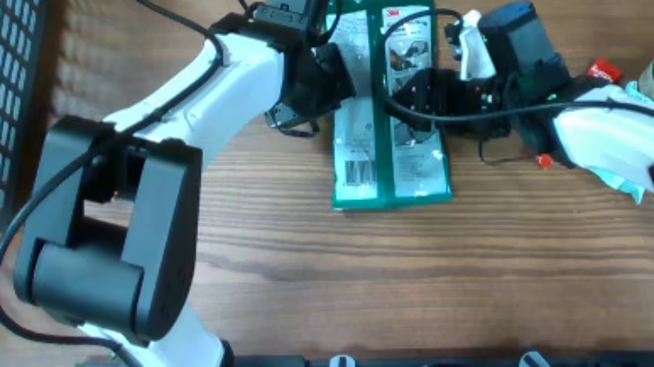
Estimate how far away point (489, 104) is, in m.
0.80
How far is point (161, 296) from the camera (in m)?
0.47
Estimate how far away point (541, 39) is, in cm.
72.4
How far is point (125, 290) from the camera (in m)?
0.46
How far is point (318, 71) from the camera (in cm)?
79.6
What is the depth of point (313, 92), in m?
0.79
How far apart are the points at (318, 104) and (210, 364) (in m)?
0.28
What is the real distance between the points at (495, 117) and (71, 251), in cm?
44.4
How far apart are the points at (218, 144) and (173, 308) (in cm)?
12.3
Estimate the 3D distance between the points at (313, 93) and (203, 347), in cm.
26.8
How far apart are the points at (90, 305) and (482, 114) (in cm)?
44.5
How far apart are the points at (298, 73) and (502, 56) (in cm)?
20.1
